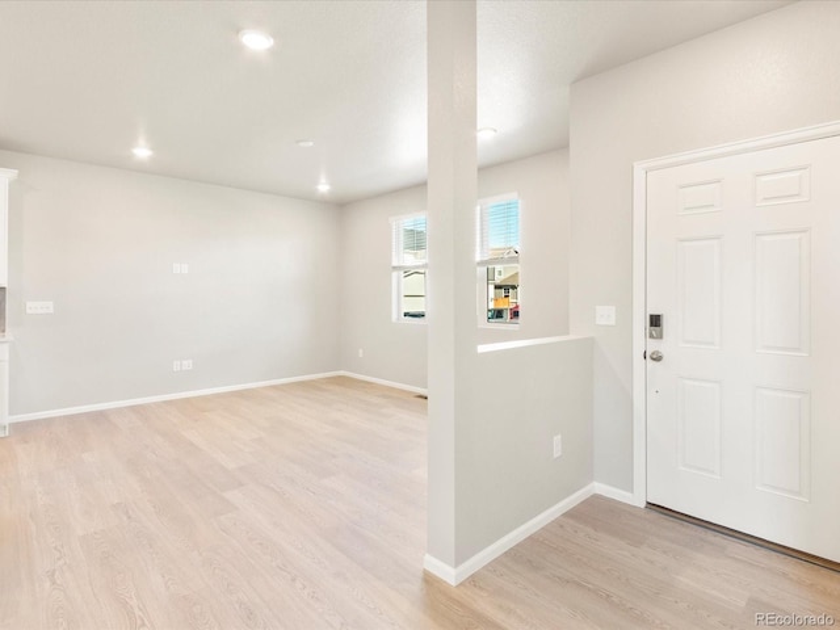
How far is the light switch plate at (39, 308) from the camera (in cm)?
459.4
